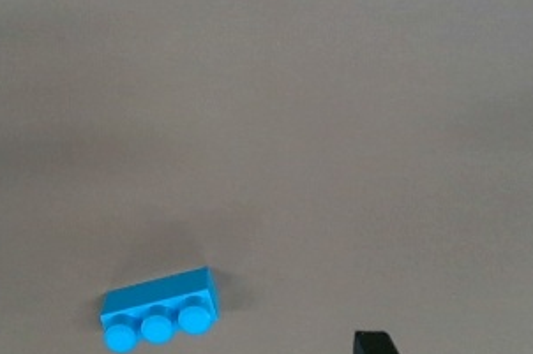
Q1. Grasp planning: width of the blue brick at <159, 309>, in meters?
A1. 0.053

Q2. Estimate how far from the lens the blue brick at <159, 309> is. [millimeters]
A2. 568

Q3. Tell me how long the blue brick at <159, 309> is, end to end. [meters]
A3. 0.097

